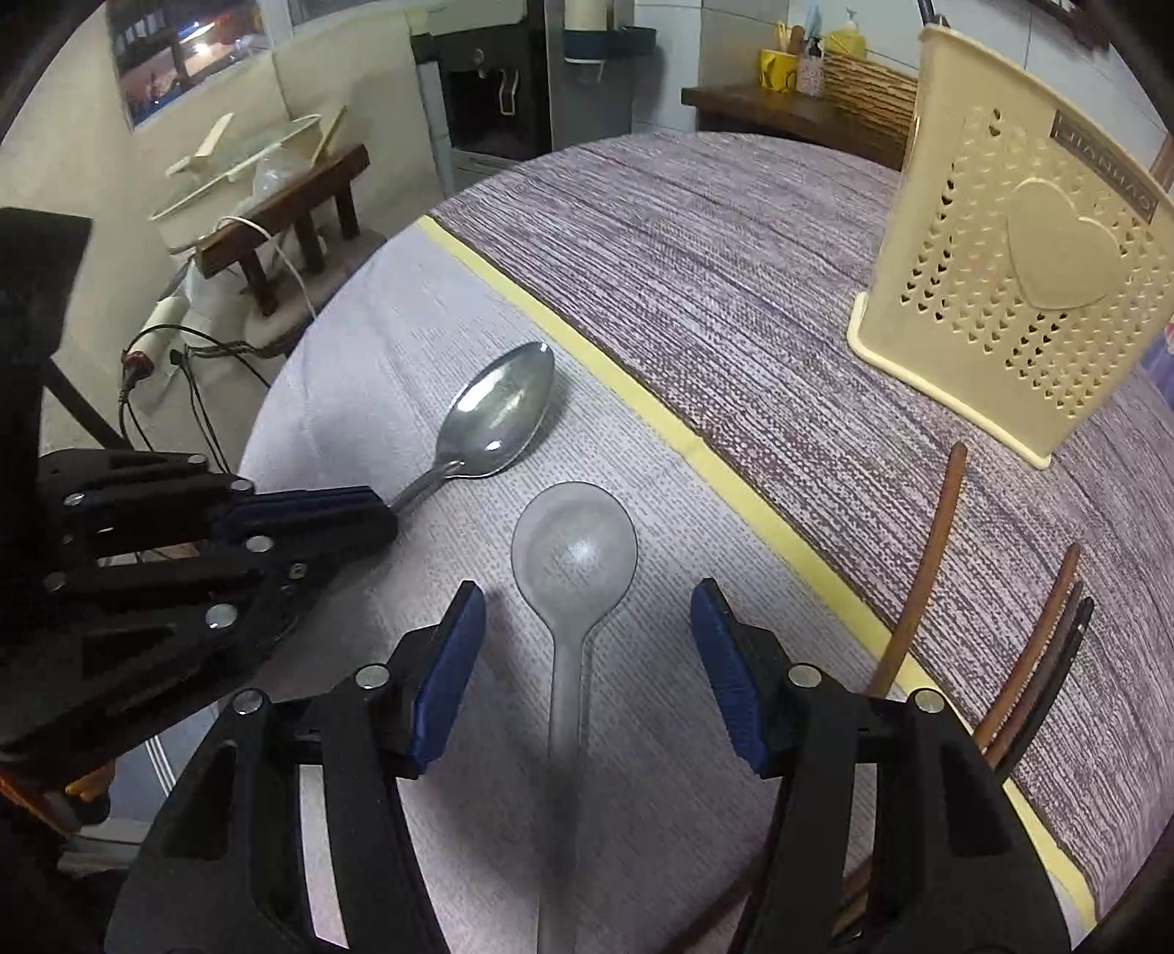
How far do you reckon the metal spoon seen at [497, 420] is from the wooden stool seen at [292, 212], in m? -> approx 0.433 meters
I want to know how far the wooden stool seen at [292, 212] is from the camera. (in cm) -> 34.4 centimeters, roughly.
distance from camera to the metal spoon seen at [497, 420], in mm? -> Somewhere near 147 millimeters.
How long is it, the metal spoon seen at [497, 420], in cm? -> Around 5.6 centimeters, longest side.
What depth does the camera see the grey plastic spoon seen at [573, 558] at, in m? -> Roughly 0.128 meters.
